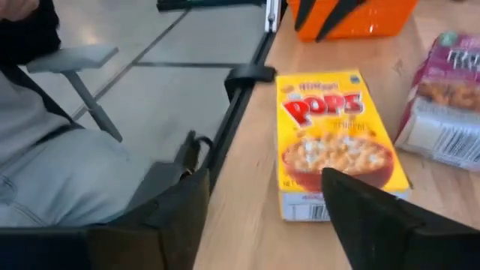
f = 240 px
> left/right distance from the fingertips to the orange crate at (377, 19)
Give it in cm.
Just about 15.6 cm right.
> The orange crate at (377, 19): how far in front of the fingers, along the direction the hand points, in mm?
Looks like 231 mm.
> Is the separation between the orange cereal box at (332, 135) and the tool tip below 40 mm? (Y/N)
N
